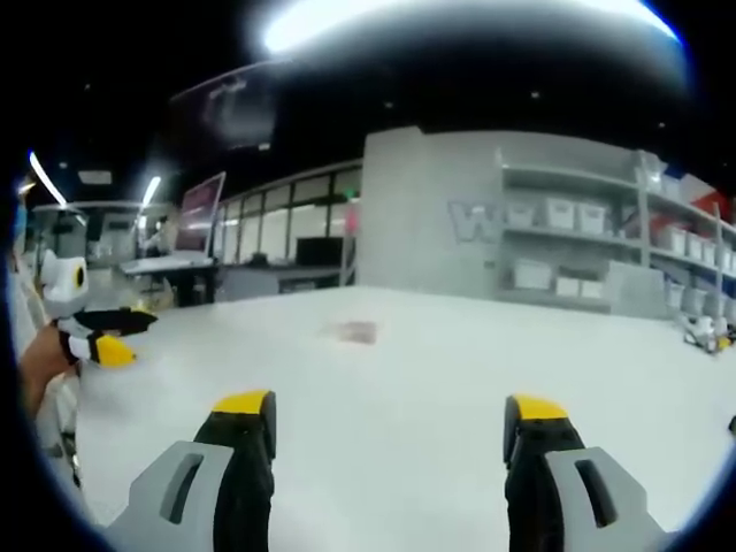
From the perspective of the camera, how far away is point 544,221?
1884mm

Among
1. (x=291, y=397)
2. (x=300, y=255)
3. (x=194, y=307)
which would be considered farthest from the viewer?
(x=300, y=255)

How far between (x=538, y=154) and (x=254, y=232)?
5076 millimetres

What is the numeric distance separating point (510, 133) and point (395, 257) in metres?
2.228

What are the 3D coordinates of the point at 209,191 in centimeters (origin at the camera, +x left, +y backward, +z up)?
(50.6, -53.7, 27.5)

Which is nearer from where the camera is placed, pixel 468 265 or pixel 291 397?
pixel 291 397

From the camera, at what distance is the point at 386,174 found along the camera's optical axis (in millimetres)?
2937

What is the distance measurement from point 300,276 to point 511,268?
2190 mm

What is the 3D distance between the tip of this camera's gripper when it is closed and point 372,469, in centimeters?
8.9

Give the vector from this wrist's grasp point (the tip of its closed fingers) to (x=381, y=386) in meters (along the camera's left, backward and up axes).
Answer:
(0.015, -0.157, -0.070)

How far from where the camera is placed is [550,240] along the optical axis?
2256 millimetres

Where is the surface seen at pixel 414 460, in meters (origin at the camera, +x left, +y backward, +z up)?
(-0.025, -0.159, -0.141)

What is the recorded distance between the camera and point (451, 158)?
2669mm

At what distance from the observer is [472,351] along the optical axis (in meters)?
0.418

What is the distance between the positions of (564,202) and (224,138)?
237.7 centimetres

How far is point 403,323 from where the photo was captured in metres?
0.598

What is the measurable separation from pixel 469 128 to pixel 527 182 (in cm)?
108.3

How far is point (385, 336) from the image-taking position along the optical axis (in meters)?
0.487

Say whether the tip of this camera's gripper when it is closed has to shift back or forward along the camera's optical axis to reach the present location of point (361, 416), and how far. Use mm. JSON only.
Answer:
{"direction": "forward", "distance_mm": 92}

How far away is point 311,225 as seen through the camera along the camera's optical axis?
4.050 metres

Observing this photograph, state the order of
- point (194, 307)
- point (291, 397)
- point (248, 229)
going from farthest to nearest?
point (248, 229) → point (194, 307) → point (291, 397)

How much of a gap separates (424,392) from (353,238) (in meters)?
2.871

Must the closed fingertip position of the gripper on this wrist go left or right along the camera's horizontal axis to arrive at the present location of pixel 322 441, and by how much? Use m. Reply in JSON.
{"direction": "left", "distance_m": 0.064}

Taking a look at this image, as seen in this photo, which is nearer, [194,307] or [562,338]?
[562,338]

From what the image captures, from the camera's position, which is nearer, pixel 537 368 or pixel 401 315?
pixel 537 368

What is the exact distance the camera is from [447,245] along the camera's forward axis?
2.816 m

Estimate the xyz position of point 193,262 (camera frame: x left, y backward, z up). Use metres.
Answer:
(0.487, -0.484, 0.059)
